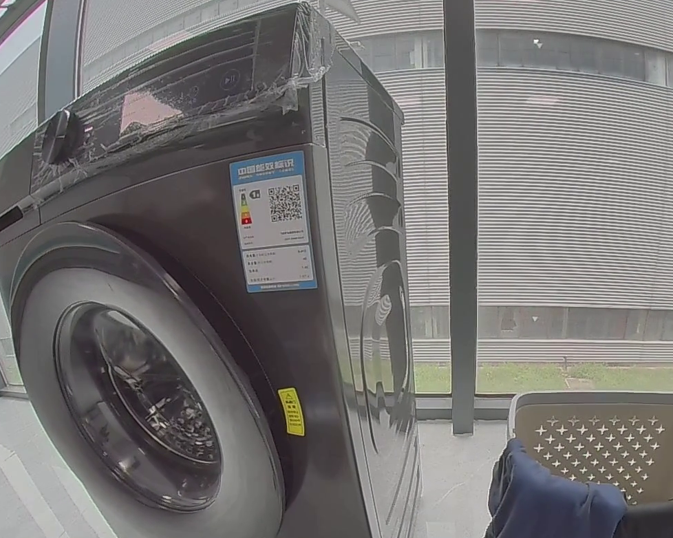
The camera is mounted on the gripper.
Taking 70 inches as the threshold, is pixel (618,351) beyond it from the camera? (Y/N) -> N
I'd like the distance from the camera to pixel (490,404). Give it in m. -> I'd say 0.999 metres.
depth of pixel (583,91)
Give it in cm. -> Roughly 84.0 centimetres.
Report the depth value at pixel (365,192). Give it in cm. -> It's 41.7 centimetres away.
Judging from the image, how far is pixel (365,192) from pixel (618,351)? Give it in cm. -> My estimate is 103.9 centimetres.
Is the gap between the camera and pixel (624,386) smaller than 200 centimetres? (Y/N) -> Y
